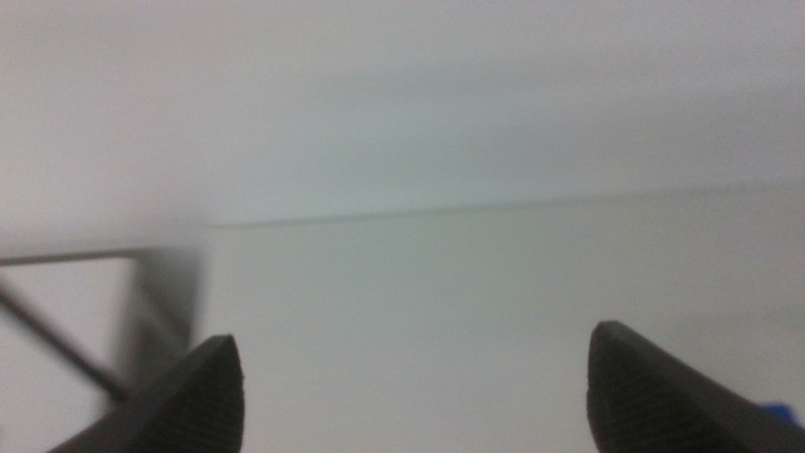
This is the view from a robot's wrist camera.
Prompt: Tell me how much farther the gripper must advance to line up with the thin dark rod. [mm] Digits only.
Response: 294

Prompt: Which direction and how far sideways to align the fingertips with the thin dark rod in mm? Digits only. Positive means left.
Response: 298

